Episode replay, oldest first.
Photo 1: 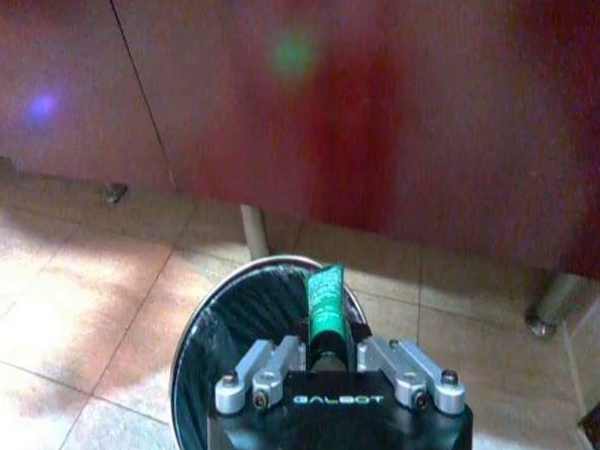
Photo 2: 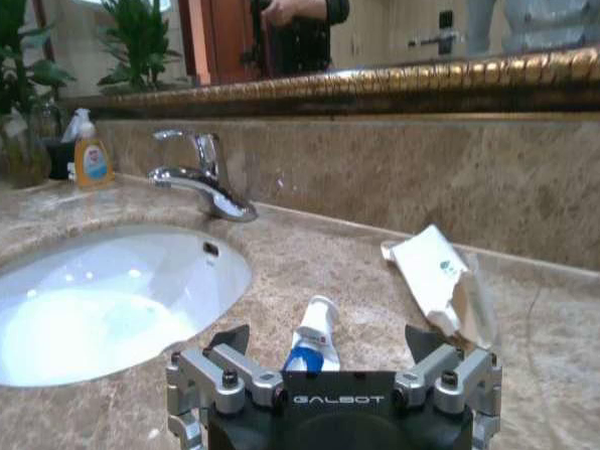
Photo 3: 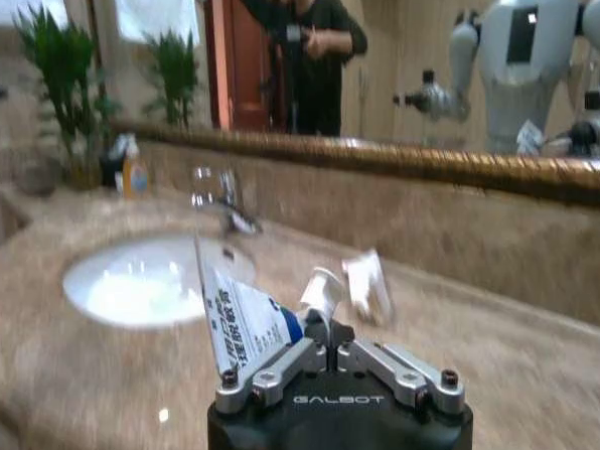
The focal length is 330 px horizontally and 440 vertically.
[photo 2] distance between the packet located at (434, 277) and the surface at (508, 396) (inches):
3.9
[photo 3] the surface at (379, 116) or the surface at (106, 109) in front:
surface at (106, 109)
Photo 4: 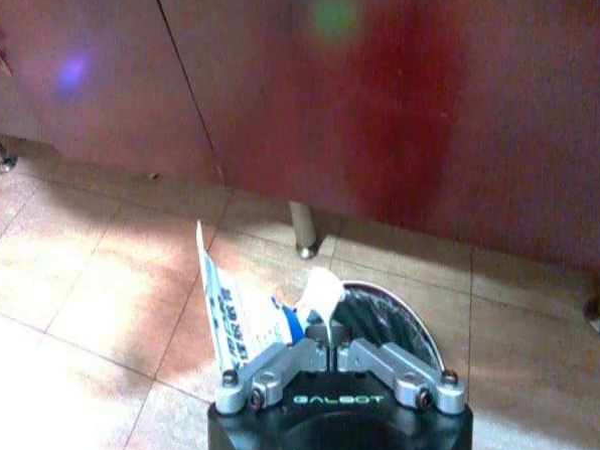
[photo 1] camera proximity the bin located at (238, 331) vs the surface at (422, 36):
surface at (422, 36)
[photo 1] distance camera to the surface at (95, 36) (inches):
20.1
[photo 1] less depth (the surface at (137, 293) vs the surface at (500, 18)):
surface at (500, 18)
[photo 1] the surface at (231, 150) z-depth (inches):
21.9
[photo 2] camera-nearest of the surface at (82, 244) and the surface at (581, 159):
surface at (581, 159)
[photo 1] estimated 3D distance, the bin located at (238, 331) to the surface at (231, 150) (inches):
8.9
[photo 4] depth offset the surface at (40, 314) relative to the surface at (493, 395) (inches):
9.6
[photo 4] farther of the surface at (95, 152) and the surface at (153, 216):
surface at (153, 216)
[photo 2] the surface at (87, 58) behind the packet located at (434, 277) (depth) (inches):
39.6
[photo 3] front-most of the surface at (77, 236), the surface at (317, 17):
surface at (77, 236)
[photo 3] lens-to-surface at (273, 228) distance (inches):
33.7
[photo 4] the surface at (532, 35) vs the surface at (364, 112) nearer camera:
surface at (532, 35)
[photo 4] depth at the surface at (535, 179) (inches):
15.7
